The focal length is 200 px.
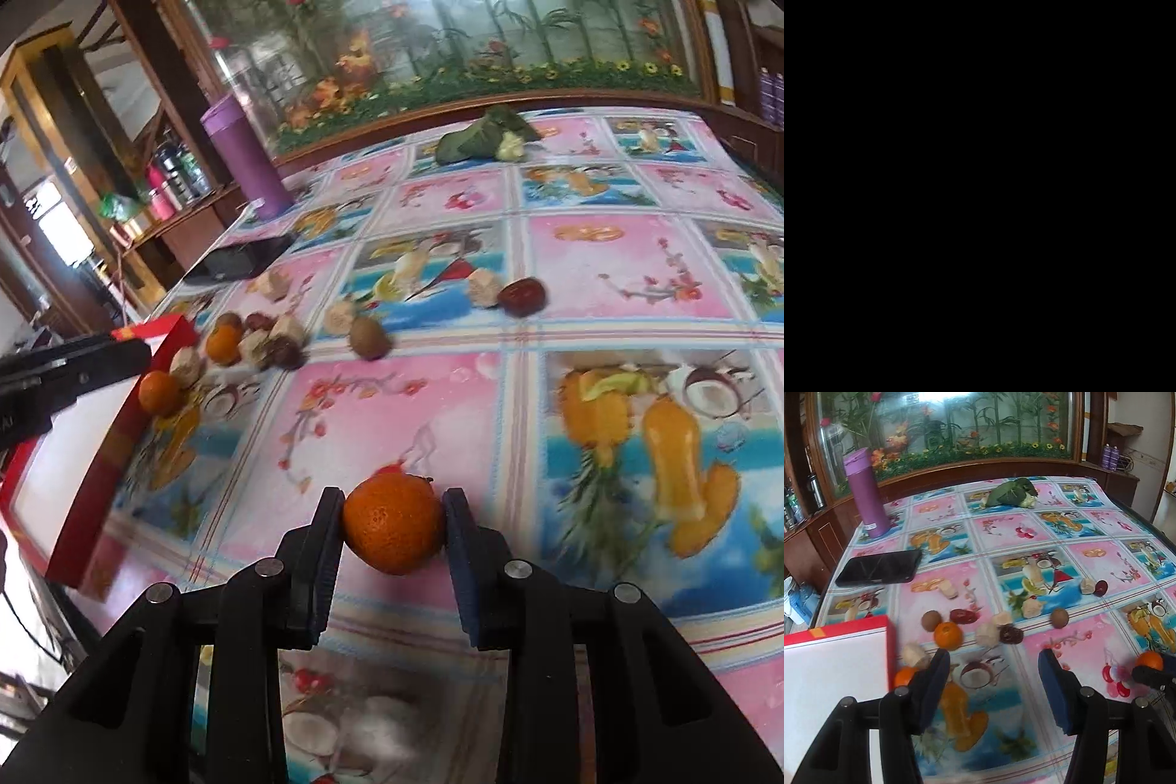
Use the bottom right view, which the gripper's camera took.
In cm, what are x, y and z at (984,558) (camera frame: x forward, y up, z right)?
(31.6, 4.8, 0.7)

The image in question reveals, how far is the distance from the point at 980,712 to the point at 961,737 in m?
0.031

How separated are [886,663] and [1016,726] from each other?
0.138 meters

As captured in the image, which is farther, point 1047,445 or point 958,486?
point 1047,445

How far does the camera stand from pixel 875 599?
279 mm

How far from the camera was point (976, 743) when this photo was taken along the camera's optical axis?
0.453ft

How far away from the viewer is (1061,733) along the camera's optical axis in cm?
13.4

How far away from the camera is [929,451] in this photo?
1038 millimetres

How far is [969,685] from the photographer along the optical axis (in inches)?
7.09

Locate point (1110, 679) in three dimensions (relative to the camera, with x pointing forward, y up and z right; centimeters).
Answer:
(16.1, -9.7, 14.0)

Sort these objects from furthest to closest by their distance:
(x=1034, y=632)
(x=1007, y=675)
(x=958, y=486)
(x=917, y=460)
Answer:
1. (x=917, y=460)
2. (x=958, y=486)
3. (x=1034, y=632)
4. (x=1007, y=675)

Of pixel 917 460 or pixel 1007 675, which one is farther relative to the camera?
pixel 917 460

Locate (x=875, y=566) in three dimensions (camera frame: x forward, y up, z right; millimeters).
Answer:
(315, 40, -187)

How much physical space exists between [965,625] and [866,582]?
0.636 feet

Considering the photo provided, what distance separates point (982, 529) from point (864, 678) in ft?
1.080

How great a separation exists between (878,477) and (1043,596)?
4.282 ft

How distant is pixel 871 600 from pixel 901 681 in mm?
170

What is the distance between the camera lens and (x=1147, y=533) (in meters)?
0.373

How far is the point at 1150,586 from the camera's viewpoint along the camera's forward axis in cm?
24.6

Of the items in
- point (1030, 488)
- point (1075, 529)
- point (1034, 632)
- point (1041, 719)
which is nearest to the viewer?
point (1041, 719)

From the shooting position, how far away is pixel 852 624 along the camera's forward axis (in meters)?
0.208

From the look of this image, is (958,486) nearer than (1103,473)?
Yes

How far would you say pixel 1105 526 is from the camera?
0.385m
